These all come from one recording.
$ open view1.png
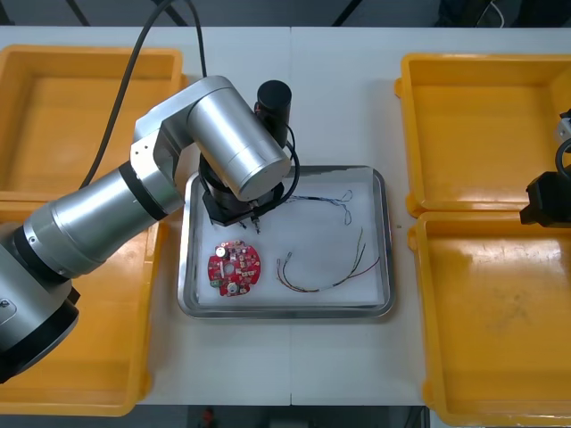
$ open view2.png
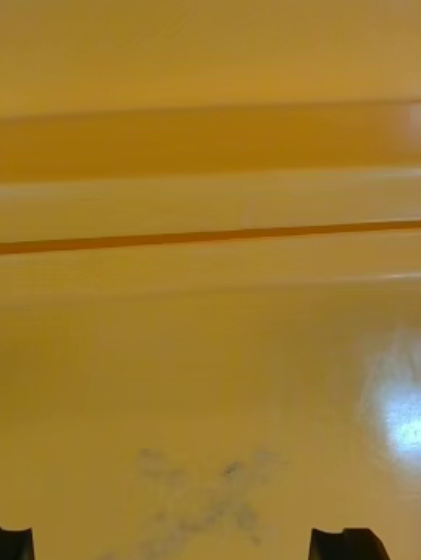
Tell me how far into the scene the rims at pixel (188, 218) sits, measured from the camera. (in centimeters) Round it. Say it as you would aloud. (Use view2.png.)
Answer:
Fifteen centimetres.
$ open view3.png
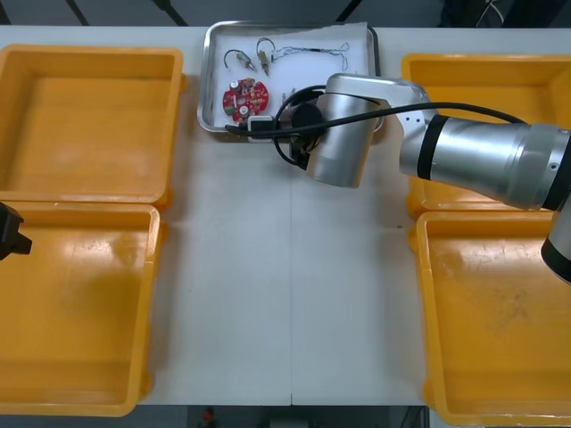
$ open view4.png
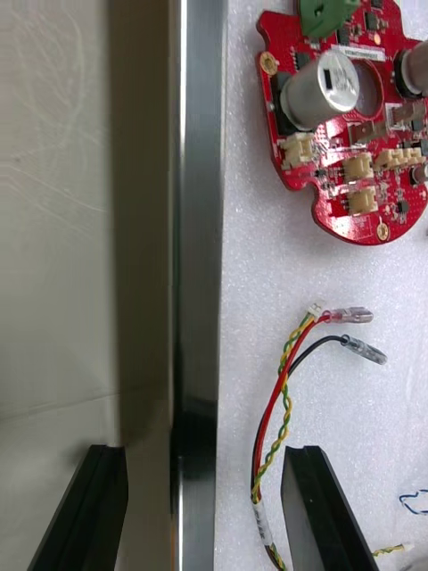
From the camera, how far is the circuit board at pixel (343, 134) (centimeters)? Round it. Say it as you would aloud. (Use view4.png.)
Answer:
Twelve centimetres.
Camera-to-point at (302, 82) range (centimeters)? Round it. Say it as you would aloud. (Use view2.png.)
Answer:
Twenty centimetres.
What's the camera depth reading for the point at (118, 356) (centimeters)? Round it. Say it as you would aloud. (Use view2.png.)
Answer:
Twenty-four centimetres.
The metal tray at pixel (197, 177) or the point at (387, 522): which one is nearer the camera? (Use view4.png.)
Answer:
The metal tray at pixel (197, 177).
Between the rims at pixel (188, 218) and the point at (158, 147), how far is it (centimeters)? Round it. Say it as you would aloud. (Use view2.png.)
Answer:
Three centimetres.
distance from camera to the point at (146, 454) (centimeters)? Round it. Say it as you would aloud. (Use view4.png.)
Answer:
Twelve centimetres.
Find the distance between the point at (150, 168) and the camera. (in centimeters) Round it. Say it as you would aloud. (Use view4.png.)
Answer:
Ten centimetres.
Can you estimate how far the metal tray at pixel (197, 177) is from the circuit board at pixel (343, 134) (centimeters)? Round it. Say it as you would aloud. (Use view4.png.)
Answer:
Seven centimetres.
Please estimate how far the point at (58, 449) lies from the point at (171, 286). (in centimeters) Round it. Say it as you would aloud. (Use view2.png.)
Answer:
Thirteen centimetres.
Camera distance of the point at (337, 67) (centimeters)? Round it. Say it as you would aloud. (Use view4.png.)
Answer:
Nine centimetres.
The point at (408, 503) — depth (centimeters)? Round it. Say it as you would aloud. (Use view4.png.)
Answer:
Twenty-one centimetres.
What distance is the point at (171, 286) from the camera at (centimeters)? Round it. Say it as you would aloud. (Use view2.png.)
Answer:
Fifteen centimetres.
